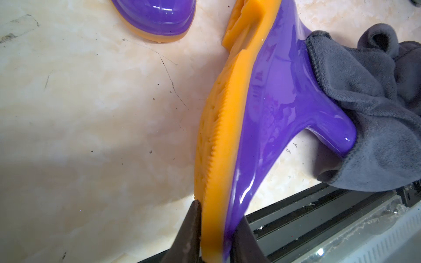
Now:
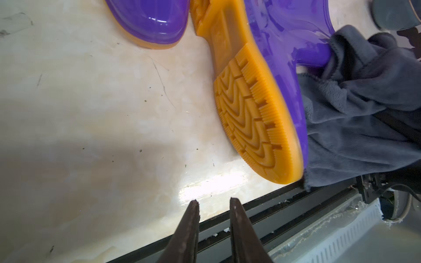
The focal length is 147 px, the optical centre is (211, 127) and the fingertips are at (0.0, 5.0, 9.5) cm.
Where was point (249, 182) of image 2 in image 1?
[269, 184]
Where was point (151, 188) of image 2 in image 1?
[162, 192]
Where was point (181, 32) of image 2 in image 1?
[189, 21]
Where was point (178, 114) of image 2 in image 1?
[188, 111]
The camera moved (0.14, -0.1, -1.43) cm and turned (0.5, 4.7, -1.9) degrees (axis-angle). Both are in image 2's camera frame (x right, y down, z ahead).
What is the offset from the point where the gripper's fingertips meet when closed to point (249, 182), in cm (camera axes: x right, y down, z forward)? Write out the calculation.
Match in image 1: (269, 184)
Lens distortion: small
Corrected for the turn = (269, 184) rotated by (-0.5, -4.7, 1.9) degrees = (254, 186)
Disparity in x = 254 - 249 = 5 px, too small to triangulate
Depth by eye ≈ 19.3 cm
Right of the camera ≈ 5.0 cm
Down from the camera ≈ 6.9 cm
From the fingertips = (right, down, depth) - fingertips = (5.0, 6.9, 19.3) - (0.0, 5.0, 9.5) = (5.0, 1.9, 9.8) cm
Would closing now pinch that exact spot? no
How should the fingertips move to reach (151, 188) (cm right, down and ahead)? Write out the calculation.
Match in image 1: (162, 192)
Lens distortion: small
Corrected for the turn = (162, 192) rotated by (-0.5, -4.7, 1.9) degrees = (146, 194)
Disparity in y = 194 - 188 = 6 px, too small to triangulate
Depth by eye ≈ 14.7 cm
Right of the camera ≈ -6.0 cm
Down from the camera ≈ 5.8 cm
From the fingertips = (right, down, depth) - fingertips = (-6.0, 5.8, 14.7) - (0.0, 5.0, 9.5) = (-6.0, 0.8, 5.2) cm
Would closing now pinch that exact spot? no
